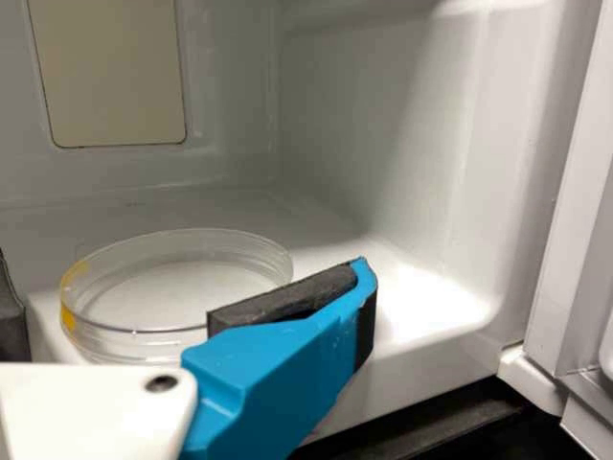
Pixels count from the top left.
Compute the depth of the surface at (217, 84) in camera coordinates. approx. 386 mm
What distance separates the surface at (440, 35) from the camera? approx. 205 mm
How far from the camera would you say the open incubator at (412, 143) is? approx. 236 mm
